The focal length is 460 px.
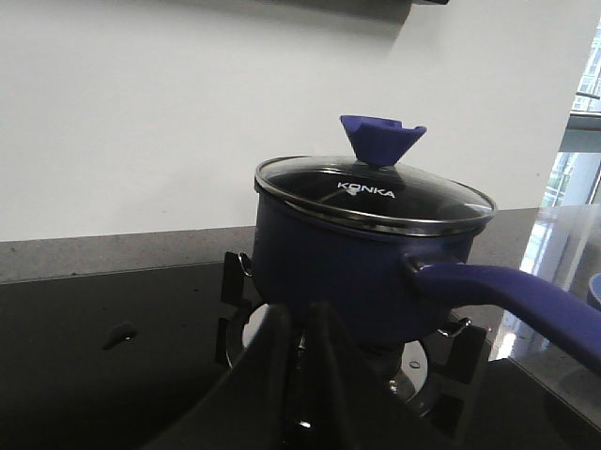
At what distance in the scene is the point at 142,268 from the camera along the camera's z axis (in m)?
0.48

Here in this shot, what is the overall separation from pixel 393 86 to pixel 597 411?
434 millimetres

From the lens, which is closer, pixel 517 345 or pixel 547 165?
pixel 517 345

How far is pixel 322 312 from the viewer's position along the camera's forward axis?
102 mm

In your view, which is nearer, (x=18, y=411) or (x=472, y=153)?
(x=18, y=411)

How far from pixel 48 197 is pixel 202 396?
29.8 centimetres

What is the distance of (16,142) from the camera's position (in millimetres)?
467

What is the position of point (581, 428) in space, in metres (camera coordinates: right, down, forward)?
(0.206, 0.164, 0.342)

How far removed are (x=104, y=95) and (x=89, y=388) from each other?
296mm

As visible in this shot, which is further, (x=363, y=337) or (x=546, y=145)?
(x=546, y=145)

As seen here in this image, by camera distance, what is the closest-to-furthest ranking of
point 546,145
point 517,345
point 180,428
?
point 180,428, point 517,345, point 546,145

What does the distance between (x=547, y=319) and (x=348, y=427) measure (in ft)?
0.56

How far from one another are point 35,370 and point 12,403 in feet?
0.10

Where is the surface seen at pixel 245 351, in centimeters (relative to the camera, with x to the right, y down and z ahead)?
(-1.0, 2.7, 8.6)

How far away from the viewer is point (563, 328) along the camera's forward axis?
0.629ft

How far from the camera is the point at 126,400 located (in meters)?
0.32

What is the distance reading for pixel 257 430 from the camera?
0.06 meters

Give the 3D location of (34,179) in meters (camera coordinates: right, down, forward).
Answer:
(-0.278, -0.028, 0.487)

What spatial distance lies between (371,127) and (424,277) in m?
0.11

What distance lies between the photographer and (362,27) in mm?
584

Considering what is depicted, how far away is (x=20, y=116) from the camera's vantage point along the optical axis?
1.509 feet

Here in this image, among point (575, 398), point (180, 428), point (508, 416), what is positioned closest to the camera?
point (180, 428)

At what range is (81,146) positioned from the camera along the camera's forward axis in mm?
494
